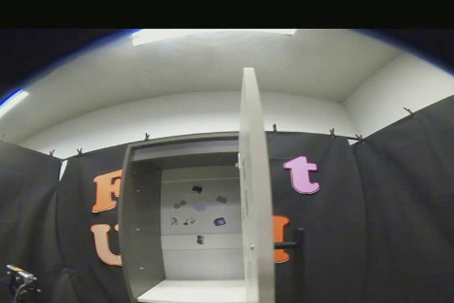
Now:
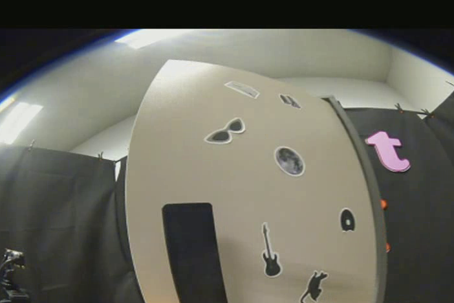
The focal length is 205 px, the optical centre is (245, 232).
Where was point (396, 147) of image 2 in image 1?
[311, 171]
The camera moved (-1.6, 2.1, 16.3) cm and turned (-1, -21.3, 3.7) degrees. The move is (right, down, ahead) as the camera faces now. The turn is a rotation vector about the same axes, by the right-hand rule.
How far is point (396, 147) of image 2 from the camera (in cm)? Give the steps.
Match in image 1: (311, 171)
Lens distortion: too large to triangulate
Estimated depth ≈ 63.2 cm
